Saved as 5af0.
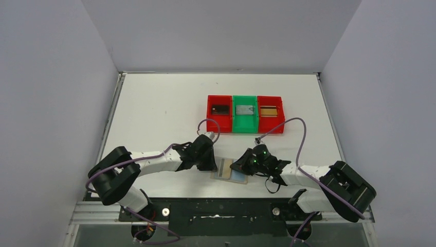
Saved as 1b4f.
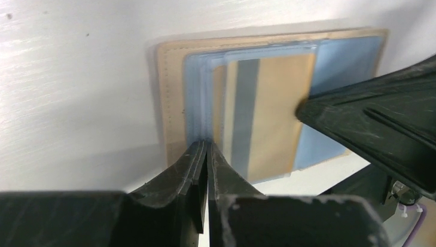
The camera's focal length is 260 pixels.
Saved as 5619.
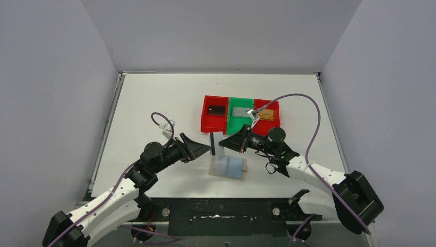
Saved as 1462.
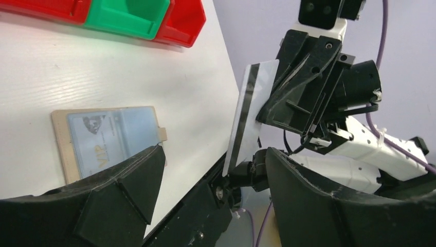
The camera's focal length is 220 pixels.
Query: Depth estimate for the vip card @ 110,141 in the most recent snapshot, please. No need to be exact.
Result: I'd estimate 29 centimeters.
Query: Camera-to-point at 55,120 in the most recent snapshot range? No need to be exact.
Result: The point at 55,120 in the most recent snapshot sits about 24 centimeters away.
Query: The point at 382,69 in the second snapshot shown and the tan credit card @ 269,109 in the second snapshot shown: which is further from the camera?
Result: That's the point at 382,69 in the second snapshot shown.
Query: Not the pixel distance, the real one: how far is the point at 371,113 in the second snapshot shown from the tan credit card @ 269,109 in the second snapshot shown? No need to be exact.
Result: Roughly 6 centimeters.
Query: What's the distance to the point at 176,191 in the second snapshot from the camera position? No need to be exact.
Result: Estimated at 8 centimeters.
